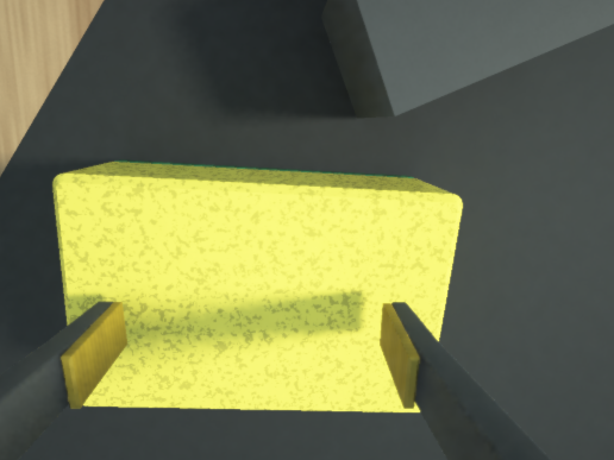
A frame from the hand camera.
hey which is further back, the block at column 470, row 14 or the spot at pixel column 151, row 448
Answer in a sentence.
The spot at pixel column 151, row 448 is the farther one.
Camera distance of the sponge at column 252, row 279? Tell me briefly.
10.6 cm.
Give me the range from the camera to the spot at pixel column 279, row 152. Answer in a sentence.
I'd estimate 13.7 cm.
Can you estimate how far the block at column 470, row 14 is from the spot at pixel column 151, row 448? Answer in a sentence.
My estimate is 18.8 cm.
Between the spot at pixel column 550, row 88 and the spot at pixel column 188, row 306, which is at greater depth? Answer in a sentence.
The spot at pixel column 550, row 88 lies farther out.
